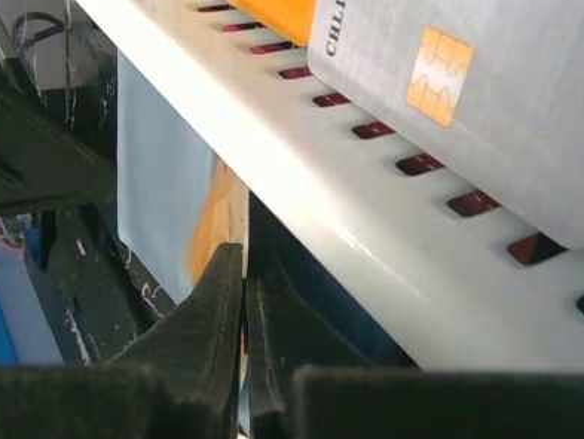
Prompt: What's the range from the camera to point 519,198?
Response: 7.8 cm.

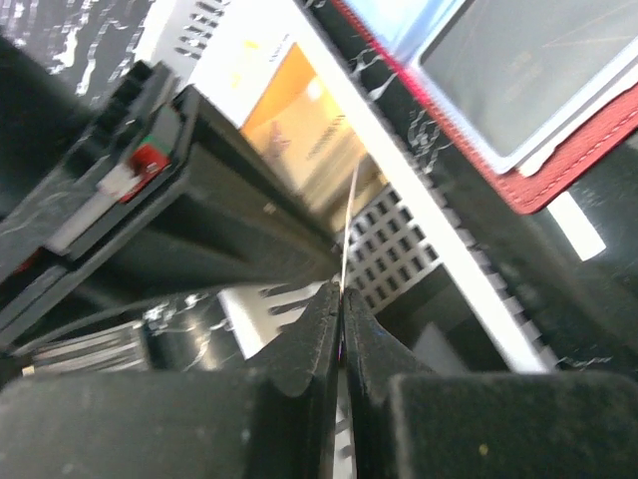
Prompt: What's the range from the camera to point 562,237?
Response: 13.8 cm.

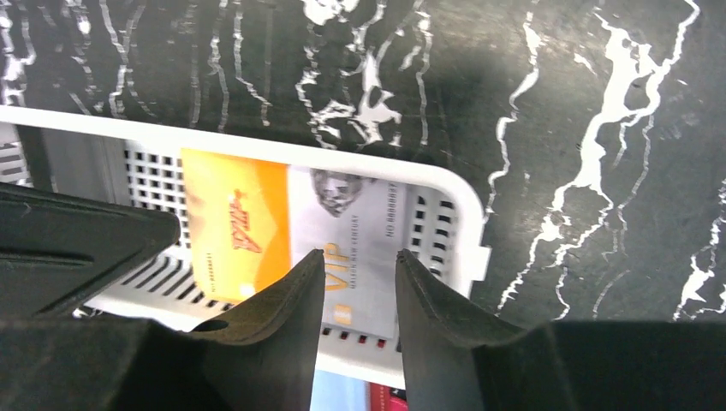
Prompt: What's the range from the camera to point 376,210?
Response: 16.3 cm.

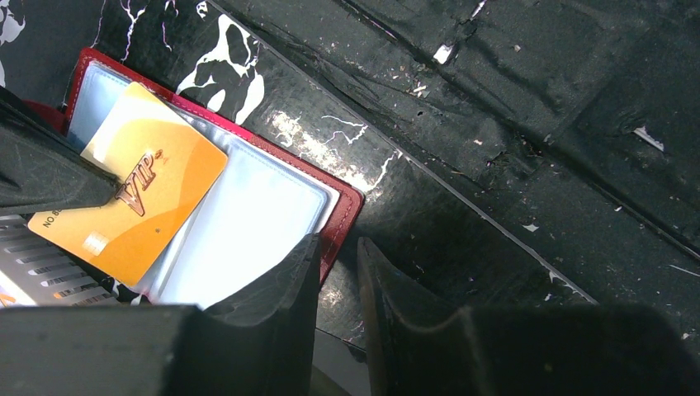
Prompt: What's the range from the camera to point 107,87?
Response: 17.1 cm.

